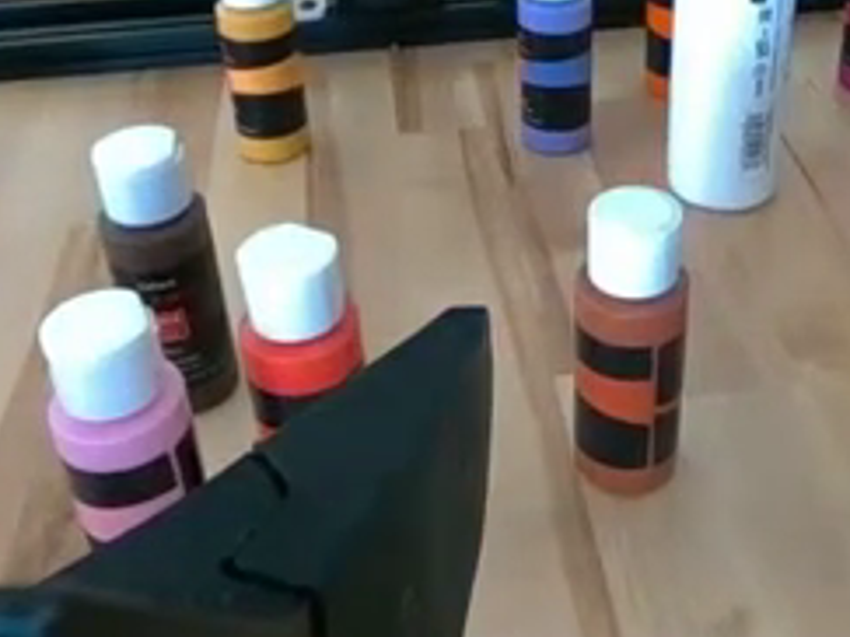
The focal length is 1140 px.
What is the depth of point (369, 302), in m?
0.444
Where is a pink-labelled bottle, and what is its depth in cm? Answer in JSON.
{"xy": [124, 428], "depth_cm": 28.1}
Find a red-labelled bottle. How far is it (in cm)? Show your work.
Pixel: (302, 348)
Opposite edges: (239, 338), (355, 309)
Size in the image = √((355 - 239)² + (338 - 309)²) = 120 px
Actual size ≈ 3.2 cm
Distance from the camera = focal length × actual size / size in the image = 1140 × 3.2 / 120 = 30.4 cm
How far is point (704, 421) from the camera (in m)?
0.388
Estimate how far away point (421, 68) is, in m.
0.611
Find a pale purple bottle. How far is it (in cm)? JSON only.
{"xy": [550, 5], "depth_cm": 50.1}
